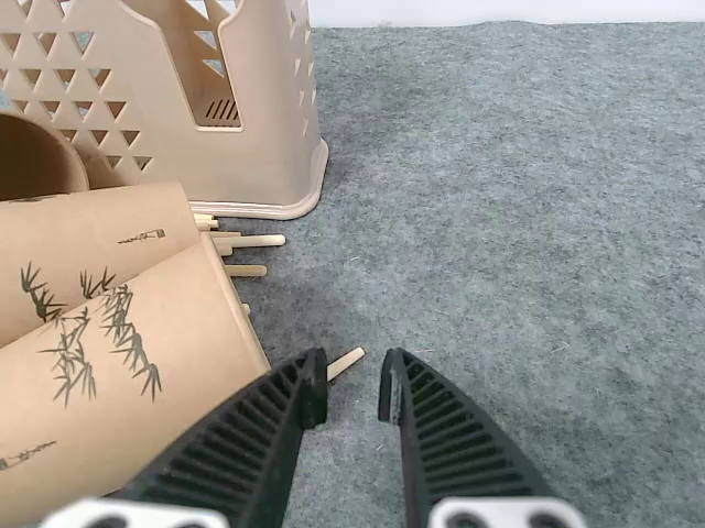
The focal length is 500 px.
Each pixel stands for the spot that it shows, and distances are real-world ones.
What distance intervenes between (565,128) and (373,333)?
191 millimetres

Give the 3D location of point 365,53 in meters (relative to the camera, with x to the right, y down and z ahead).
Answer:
(0.001, -0.164, 0.385)

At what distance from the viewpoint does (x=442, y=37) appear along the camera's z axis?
0.394m

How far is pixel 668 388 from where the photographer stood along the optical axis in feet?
0.653

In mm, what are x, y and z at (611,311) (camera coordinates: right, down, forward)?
(111, 21, 223)

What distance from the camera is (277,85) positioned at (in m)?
0.215

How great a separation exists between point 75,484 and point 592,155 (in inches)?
11.53

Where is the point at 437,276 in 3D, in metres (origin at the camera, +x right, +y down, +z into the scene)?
(0.036, 0.006, 0.241)

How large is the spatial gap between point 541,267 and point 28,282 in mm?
211

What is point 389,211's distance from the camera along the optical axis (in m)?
0.271

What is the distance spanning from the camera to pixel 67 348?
5.62 inches

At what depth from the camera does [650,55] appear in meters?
0.362

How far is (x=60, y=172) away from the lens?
0.238m

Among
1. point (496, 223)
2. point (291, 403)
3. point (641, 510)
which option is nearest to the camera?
point (291, 403)

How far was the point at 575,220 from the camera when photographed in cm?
26.0

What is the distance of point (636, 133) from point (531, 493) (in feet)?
0.951

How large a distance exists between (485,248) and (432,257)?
2.8cm

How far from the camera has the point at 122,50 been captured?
7.88 inches

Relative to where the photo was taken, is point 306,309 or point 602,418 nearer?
point 602,418

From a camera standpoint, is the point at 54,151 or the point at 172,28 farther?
the point at 172,28

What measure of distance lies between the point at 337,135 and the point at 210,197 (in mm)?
95

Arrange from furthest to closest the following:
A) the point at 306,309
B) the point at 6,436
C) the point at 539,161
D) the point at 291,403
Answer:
the point at 539,161 > the point at 306,309 > the point at 6,436 > the point at 291,403

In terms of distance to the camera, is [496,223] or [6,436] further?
[496,223]
